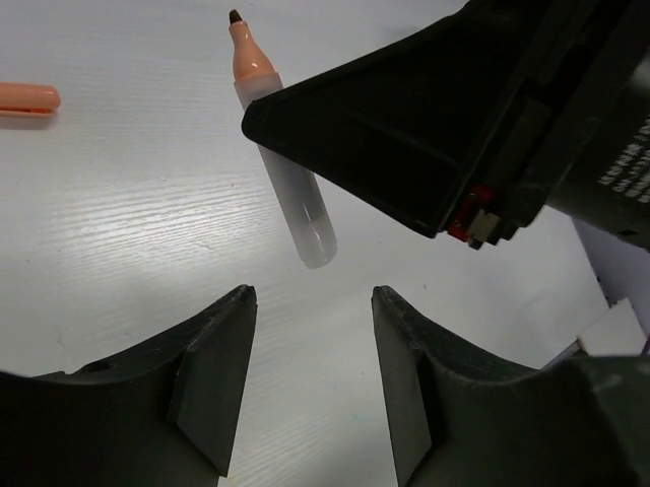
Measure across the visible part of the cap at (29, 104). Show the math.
Actual size ≈ 1.9 cm
Opposite edges: (29, 115), (30, 84)
Size in the image = sqrt((30 - 29)^2 + (115 - 84)^2) = 31 px
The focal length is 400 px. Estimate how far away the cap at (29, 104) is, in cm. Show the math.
Distance from the camera = focal length * actual size / size in the image = 400 * 1.9 / 31 = 24.5 cm
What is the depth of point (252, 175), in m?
0.32
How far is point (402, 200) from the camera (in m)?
0.13
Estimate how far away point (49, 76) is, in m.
0.26
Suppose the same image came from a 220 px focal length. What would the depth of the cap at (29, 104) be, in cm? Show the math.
Distance from the camera = focal length * actual size / size in the image = 220 * 1.9 / 31 = 13.5 cm
